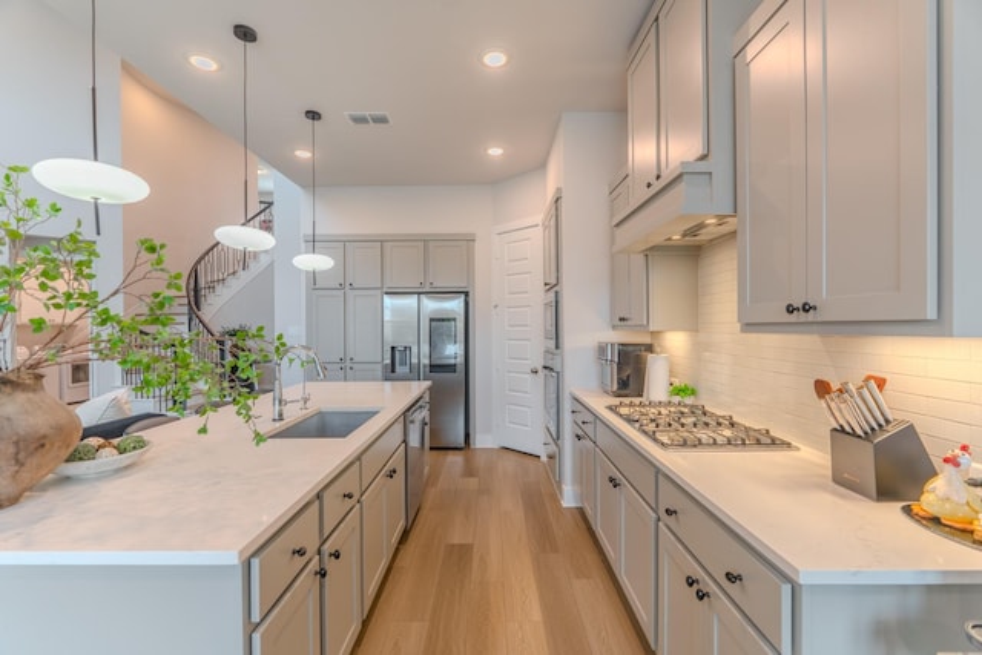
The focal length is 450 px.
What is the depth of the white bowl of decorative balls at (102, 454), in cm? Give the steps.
Edge pixels: (55, 472), (149, 443)
Real size ≈ 32.2 cm
Size in the image = sqrt((149 - 55)^2 + (472 - 443)^2) = 98 px
Depth = focal length * real size / size in the image = 450 * 32.2 / 98 = 147.9 cm
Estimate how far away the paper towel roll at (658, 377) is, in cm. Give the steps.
Edge pixels: (659, 353), (655, 401)
Real size ≈ 30.5 cm
Size in the image = sqrt((659 - 655)^2 + (401 - 353)^2) = 48 px
Depth = focal length * real size / size in the image = 450 * 30.5 / 48 = 285.9 cm
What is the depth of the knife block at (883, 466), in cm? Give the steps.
Edge pixels: (830, 467), (935, 468)
Real size ≈ 28.7 cm
Size in the image = sqrt((935 - 830)^2 + (468 - 467)^2) = 105 px
Depth = focal length * real size / size in the image = 450 * 28.7 / 105 = 123.0 cm
